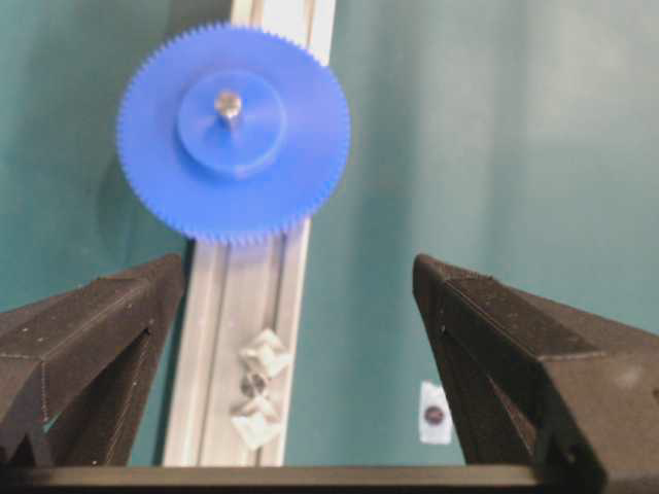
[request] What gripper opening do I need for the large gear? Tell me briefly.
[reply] 0.111m or so.
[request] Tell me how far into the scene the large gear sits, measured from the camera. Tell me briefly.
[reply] 0.297m.
